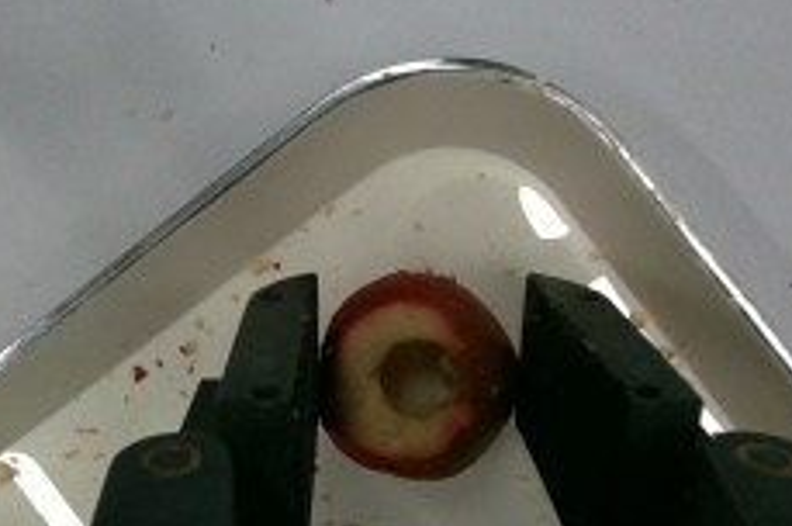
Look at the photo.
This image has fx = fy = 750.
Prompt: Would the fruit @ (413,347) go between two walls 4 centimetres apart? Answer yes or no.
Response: Yes.

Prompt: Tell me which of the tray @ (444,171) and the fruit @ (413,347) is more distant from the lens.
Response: The tray.

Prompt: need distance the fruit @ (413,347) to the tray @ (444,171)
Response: 4.5 centimetres.

